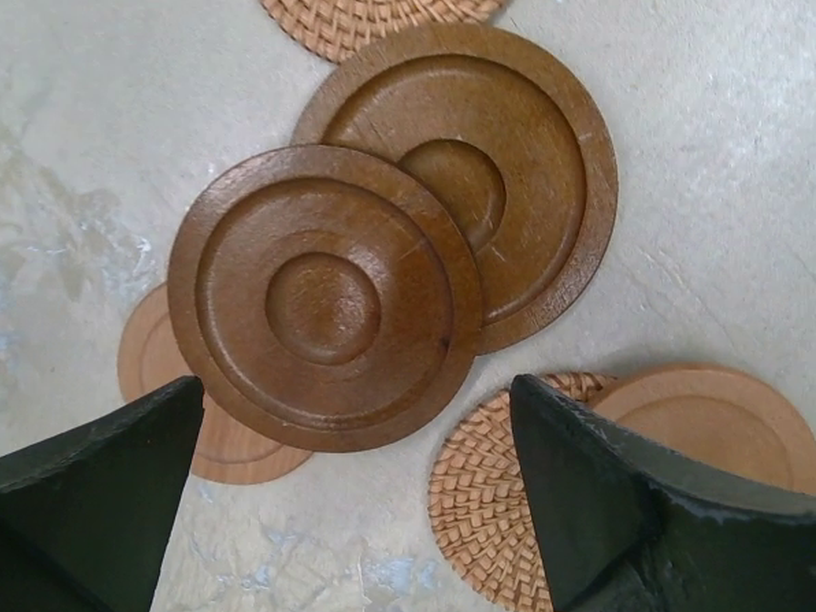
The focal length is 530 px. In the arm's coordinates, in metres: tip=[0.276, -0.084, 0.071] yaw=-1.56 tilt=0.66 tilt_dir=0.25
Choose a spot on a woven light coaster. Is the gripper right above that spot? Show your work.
Woven light coaster: pixel (479, 514)
Going straight down, the gripper lands at: (378, 351)
Gap right in the picture ≈ 0.038 m
Gap up in the picture ≈ -0.069 m
Picture right, in the arm's axes = (cos(yaw), sin(yaw)) = (cos(-1.56), sin(-1.56)) = (0.011, -1.000)
Picture up, in the arm's axes = (-sin(yaw), cos(yaw)) = (1.000, 0.011)
Move = gap right × picture right + gap up × picture up = 0.038 × (0.011, -1.000) + (-0.069) × (1.000, 0.011) = (-0.069, -0.039) m
New position = tip + move = (0.276, -0.084) + (-0.069, -0.039) = (0.207, -0.123) m
Distance to move = √((-0.069)² + (-0.039)²) = 0.079 m
Lined up (within 0.02 m)? 0.079 ≥ 0.02, so no
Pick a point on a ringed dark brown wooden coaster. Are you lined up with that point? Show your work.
Ringed dark brown wooden coaster: pixel (467, 104)
Going straight down, the gripper lands at: (378, 351)
Gap right in the picture ≈ 0.028 m
Gap up in the picture ≈ 0.083 m
Picture right, in the arm's axes = (cos(yaw), sin(yaw)) = (cos(-1.56), sin(-1.56)) = (0.011, -1.000)
Picture up, in the arm's axes = (-sin(yaw), cos(yaw)) = (1.000, 0.011)
Move = gap right × picture right + gap up × picture up = 0.028 × (0.011, -1.000) + 0.083 × (1.000, 0.011) = (0.083, -0.027) m
New position = tip + move = (0.276, -0.084) + (0.083, -0.027) = (0.359, -0.111) m
Distance to move = √(0.083² + (-0.027)²) = 0.087 m
Lined up (within 0.02 m)? 0.087 ≥ 0.02, so no
